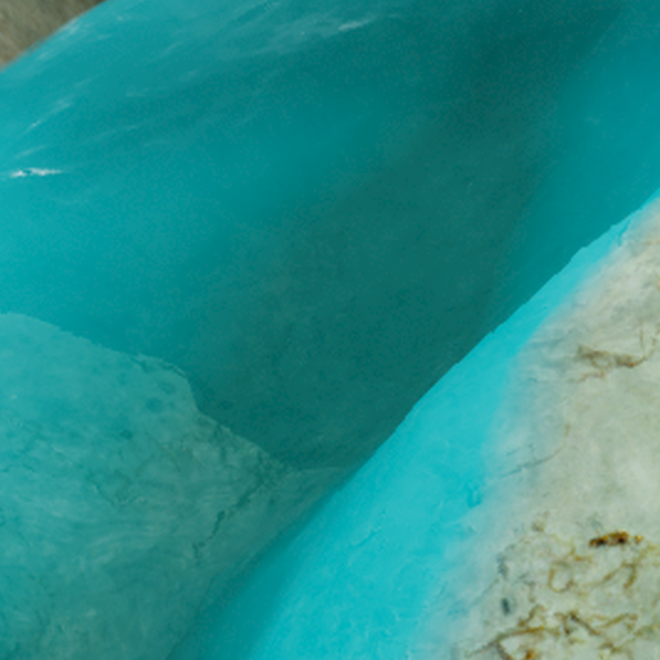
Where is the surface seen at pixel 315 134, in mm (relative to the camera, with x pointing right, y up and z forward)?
(-141, 3804, 16073)

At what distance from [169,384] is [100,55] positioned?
5827mm

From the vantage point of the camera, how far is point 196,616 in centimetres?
1131

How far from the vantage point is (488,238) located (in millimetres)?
14420

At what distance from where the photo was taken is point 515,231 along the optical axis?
44.7ft

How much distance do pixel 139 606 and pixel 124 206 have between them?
697 centimetres

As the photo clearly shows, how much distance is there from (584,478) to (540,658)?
1332 mm

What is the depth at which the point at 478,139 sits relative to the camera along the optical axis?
54.1 feet

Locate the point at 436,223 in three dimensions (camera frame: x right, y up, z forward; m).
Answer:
(2.24, 2.11, 15.86)

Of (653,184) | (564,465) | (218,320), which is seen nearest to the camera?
(564,465)

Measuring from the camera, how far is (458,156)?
54.3ft

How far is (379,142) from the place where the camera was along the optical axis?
16.3 m

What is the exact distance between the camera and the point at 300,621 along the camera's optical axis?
6.69 meters

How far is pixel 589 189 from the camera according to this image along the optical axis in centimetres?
1225

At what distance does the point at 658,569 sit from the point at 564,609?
2.20ft

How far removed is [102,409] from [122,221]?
351 centimetres

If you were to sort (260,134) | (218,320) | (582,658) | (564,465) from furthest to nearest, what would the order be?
(260,134)
(218,320)
(564,465)
(582,658)

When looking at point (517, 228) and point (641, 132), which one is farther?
point (517, 228)

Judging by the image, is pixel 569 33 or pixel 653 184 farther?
pixel 569 33

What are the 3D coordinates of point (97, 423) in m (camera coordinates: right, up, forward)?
(-3.53, -1.53, 13.36)

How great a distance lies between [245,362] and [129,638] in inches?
193

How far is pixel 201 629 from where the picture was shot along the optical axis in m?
10.9
